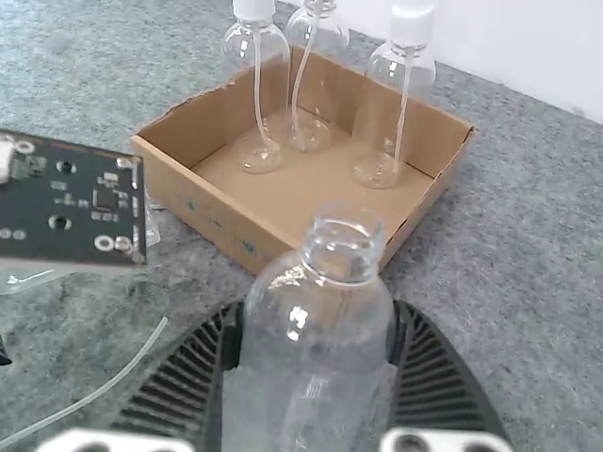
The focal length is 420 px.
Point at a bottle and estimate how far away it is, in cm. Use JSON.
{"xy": [318, 308], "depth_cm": 11.9}
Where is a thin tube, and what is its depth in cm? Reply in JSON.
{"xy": [107, 386], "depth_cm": 21.4}
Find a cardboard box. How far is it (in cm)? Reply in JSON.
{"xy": [254, 216], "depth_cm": 21.8}
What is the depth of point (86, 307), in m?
0.238
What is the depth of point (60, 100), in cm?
34.8
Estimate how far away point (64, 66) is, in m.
0.378
